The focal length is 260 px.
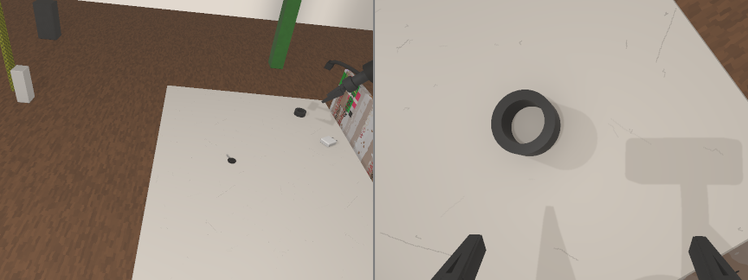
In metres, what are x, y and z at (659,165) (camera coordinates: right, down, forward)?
(0.072, 0.019, 0.187)

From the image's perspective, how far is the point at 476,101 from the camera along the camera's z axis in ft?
0.73

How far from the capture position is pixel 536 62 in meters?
0.22

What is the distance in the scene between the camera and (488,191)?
0.691 feet

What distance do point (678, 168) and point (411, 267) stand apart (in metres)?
0.22

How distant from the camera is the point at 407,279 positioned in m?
0.21

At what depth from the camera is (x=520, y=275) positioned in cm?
19.7

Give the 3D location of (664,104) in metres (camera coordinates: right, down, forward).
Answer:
(0.078, -0.027, 0.192)

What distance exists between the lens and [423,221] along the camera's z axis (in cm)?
21.8

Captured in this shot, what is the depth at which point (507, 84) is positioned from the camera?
0.22 meters

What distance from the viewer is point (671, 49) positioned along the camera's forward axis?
0.643 ft

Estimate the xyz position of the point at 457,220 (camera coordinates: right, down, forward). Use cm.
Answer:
(-7.9, 6.2, 21.3)

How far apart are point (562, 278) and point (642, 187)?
0.09m

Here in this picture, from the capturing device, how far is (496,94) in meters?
0.22

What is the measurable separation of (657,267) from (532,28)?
20.7 cm

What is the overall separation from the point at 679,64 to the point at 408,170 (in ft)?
0.76
